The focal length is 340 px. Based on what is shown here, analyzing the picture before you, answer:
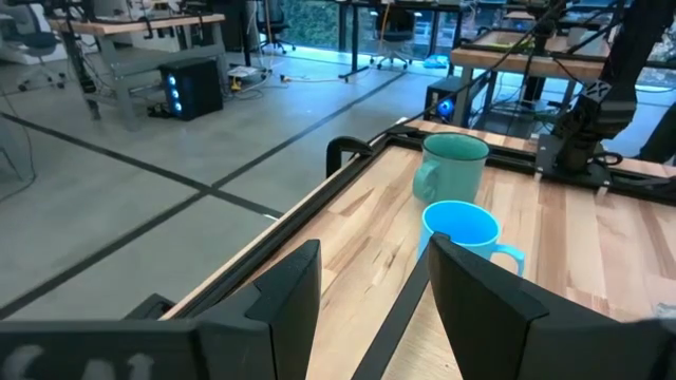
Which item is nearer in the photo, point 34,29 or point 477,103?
point 477,103

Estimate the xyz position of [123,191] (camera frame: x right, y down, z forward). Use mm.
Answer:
(-1405, -12, 2183)

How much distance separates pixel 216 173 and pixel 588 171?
2.22 m

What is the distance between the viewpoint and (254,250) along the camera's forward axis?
0.46 meters

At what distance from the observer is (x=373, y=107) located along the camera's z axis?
11.935 feet

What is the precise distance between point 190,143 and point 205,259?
58.78 inches

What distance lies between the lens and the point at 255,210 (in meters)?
2.03

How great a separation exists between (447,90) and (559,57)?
34.42 inches

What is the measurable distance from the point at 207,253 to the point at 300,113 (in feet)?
6.82

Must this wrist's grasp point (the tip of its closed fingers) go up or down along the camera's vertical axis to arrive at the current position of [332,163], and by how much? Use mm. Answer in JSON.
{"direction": "up", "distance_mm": 84}

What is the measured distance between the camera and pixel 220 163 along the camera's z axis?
2.52m

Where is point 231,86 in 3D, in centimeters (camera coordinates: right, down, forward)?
(-128.1, -125.6, 398.6)

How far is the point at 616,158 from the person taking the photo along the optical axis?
2.352 feet

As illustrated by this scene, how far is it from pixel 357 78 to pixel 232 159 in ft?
8.54

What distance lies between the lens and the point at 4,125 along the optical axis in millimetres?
2253

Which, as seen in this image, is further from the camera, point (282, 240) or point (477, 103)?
point (477, 103)

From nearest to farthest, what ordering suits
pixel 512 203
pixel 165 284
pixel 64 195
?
pixel 512 203 → pixel 165 284 → pixel 64 195

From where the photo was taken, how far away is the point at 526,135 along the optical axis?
2594 millimetres

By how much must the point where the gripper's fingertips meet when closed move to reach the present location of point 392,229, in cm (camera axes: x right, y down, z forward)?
(6.8, 3.6, 41.7)

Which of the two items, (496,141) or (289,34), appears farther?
(289,34)

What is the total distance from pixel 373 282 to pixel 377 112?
10.511ft

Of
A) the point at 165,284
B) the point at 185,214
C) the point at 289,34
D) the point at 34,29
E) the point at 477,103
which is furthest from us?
the point at 289,34

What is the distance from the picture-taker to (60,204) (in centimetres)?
206.0

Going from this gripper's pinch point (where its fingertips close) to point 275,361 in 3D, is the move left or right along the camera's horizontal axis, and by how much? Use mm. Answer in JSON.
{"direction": "left", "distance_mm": 22}

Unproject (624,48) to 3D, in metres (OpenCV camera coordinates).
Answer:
(0.445, -0.229, 0.533)

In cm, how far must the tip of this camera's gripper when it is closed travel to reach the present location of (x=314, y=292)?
2.7

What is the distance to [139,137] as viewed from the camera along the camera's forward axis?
289.6 cm
